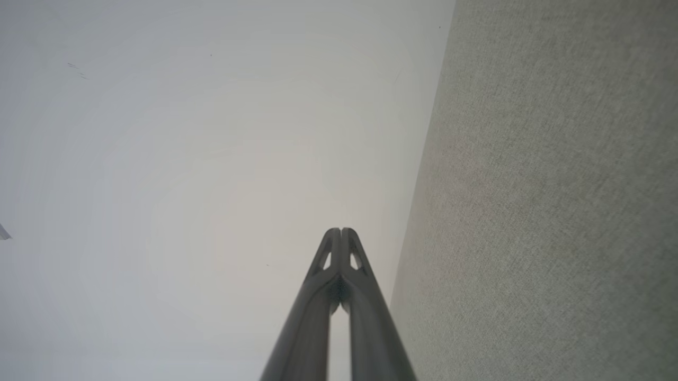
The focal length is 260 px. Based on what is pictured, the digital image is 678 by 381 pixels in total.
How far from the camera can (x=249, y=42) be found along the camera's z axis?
1.458ft

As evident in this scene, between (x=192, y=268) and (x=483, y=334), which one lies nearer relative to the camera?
(x=483, y=334)

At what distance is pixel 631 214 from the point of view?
0.107 metres

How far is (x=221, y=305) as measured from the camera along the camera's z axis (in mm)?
708

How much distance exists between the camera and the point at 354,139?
20.99 inches

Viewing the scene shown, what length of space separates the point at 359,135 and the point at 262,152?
202mm

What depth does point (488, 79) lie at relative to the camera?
21.2cm

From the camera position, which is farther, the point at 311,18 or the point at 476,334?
the point at 311,18

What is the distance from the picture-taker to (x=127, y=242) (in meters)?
0.596

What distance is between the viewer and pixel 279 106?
0.494 meters

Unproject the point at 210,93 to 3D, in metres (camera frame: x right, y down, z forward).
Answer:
(-0.235, -0.181, 0.471)

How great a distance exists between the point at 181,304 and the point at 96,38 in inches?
24.98

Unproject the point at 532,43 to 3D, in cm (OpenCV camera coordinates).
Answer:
(12.6, -9.7, 16.3)

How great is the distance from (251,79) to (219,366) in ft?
2.919

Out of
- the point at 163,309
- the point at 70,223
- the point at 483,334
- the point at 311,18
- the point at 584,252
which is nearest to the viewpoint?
the point at 584,252

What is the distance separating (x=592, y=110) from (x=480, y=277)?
146 millimetres

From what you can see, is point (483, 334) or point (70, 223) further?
point (70, 223)

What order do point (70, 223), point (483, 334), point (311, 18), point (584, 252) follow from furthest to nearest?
point (70, 223), point (311, 18), point (483, 334), point (584, 252)

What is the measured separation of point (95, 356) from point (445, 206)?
110.1cm

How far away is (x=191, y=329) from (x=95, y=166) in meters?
0.523

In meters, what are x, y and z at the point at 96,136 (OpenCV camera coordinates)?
(-0.460, -0.106, 0.478)

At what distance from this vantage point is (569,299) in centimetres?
13.7

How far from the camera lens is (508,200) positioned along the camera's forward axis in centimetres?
18.4
